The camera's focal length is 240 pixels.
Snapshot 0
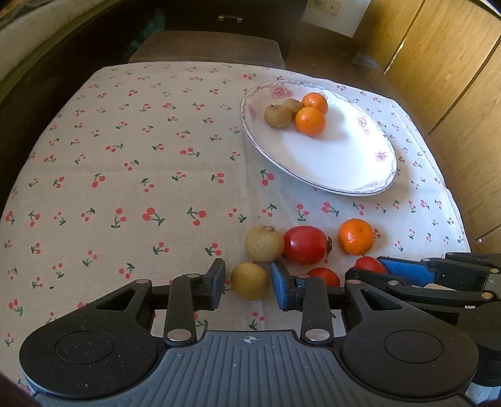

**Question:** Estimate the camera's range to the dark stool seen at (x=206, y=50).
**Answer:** 0.344m

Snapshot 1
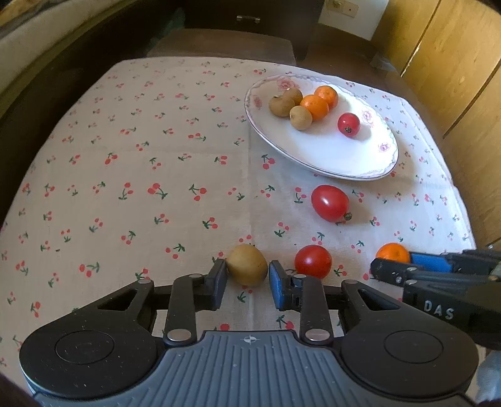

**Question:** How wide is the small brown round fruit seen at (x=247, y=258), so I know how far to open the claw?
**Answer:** 0.029m

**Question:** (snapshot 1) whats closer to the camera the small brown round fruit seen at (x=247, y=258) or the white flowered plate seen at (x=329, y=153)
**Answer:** The small brown round fruit

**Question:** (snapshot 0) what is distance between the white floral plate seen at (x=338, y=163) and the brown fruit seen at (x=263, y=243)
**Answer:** 0.143m

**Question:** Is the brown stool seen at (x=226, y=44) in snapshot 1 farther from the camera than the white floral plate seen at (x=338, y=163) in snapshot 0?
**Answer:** Yes

